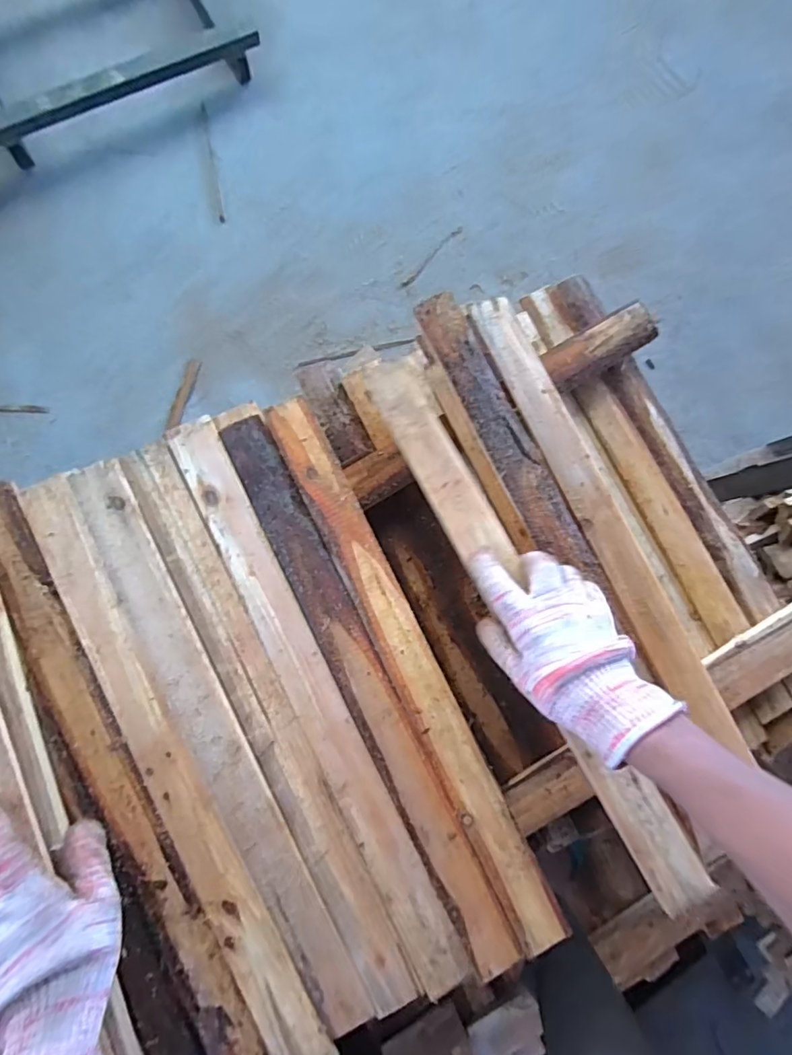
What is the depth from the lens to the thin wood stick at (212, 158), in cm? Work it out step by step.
Opposite edges: (201, 103), (220, 224)
Real size across the view ≈ 35.7 cm
Size in the image = √((220 - 201)² + (224 - 103)²) = 122 px
Focal length ≈ 530 px
Distance from the camera = focal length × real size / size in the image = 530 × 35.7 / 122 = 155.1 cm
